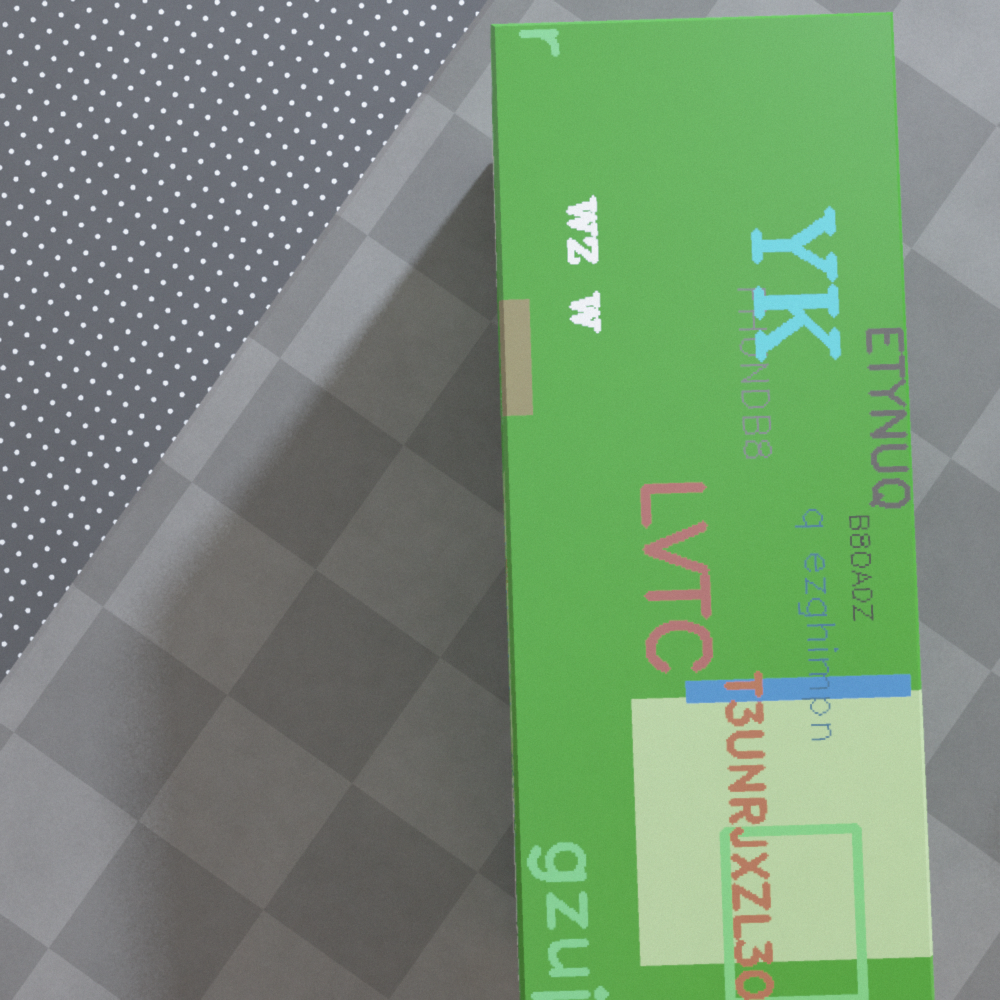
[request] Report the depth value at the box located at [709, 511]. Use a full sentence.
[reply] The range from the camera to the box located at [709, 511] is 18.8 cm.
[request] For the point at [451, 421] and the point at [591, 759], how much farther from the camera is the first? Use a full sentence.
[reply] Compared with the point at [591, 759], the point at [451, 421] is farther from the lens by 7.2 cm.
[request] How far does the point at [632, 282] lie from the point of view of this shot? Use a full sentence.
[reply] The distance between the lens and the point at [632, 282] is 18.9 cm.
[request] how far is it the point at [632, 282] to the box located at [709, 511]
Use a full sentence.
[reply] As the crow flies, the point at [632, 282] to the box located at [709, 511] is 4.2 cm.
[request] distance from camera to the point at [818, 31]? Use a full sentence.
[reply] The camera is separated from the point at [818, 31] by 19.1 cm.
